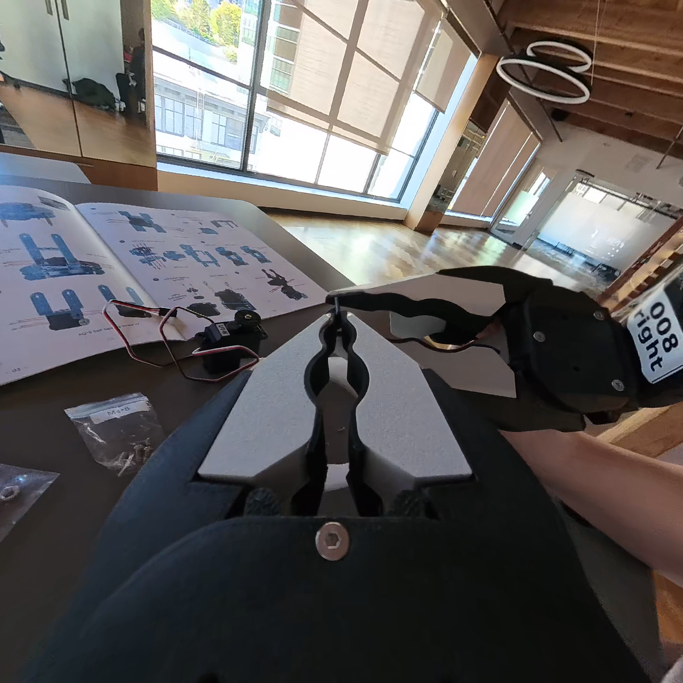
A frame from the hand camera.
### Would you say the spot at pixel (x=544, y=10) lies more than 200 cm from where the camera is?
yes

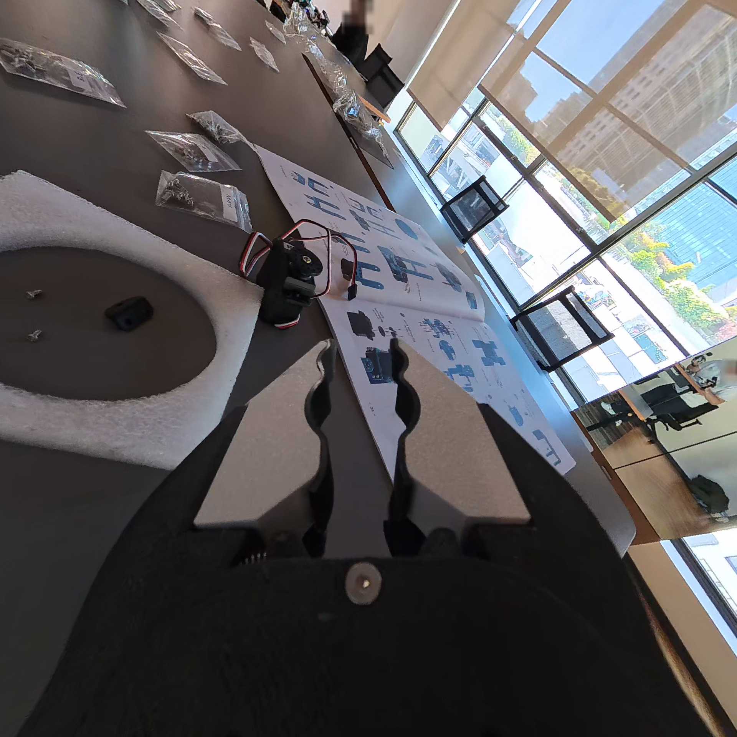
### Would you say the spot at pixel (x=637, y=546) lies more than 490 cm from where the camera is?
no

